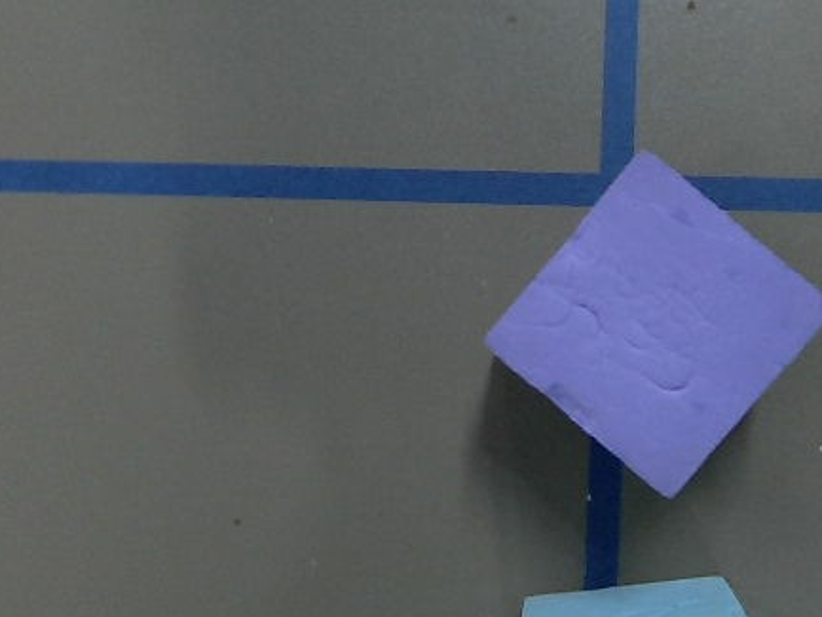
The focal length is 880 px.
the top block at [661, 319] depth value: 20.6 cm
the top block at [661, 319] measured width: 5.7 cm
